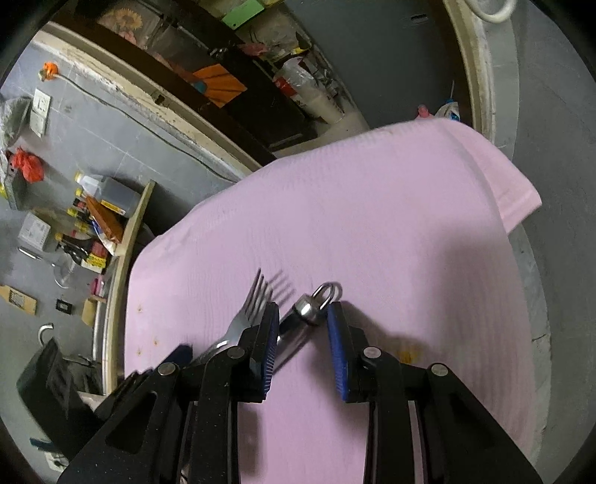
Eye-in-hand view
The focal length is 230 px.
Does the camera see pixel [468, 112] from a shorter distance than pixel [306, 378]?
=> No.
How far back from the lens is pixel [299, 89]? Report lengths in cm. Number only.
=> 106.0
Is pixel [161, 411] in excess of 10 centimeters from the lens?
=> No.
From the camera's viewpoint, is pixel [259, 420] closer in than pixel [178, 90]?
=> Yes.
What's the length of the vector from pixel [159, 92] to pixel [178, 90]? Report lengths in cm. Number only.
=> 6.0
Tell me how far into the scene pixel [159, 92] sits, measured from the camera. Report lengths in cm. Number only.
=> 36.0
